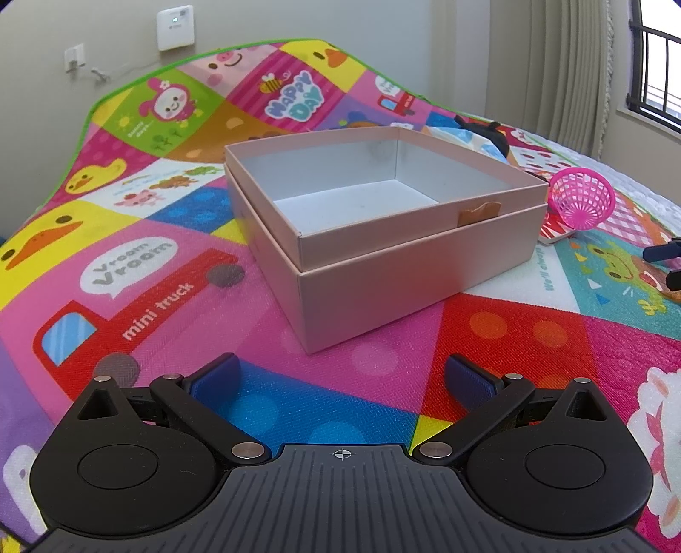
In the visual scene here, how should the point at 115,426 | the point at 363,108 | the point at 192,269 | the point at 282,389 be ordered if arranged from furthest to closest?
the point at 363,108, the point at 192,269, the point at 282,389, the point at 115,426

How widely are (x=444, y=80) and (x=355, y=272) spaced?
146.7cm

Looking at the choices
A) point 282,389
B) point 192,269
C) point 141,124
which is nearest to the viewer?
point 282,389

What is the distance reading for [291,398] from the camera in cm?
13.5

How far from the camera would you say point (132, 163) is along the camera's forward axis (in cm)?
45.5

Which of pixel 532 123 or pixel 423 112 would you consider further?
pixel 532 123

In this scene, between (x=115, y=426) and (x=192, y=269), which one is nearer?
(x=115, y=426)

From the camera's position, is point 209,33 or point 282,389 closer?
point 282,389

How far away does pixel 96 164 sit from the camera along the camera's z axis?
1.438ft

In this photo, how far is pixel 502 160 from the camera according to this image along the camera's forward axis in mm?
321

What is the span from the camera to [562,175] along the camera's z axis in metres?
0.26

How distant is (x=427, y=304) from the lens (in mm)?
182

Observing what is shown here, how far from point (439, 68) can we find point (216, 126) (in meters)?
1.15

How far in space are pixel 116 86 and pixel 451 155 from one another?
3.806 ft

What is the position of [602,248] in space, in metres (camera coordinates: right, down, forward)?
(0.272, -0.034, 0.249)

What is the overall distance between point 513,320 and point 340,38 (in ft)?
4.11

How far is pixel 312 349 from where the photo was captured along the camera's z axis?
0.507ft

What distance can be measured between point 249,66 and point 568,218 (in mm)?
660

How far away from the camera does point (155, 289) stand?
0.19m

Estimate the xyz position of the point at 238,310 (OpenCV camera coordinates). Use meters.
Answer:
(-0.062, 0.017, 0.181)

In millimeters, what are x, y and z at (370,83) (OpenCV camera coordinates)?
(70, -495, 681)

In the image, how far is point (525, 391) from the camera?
8.0cm

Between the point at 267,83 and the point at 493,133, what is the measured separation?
1.549 feet
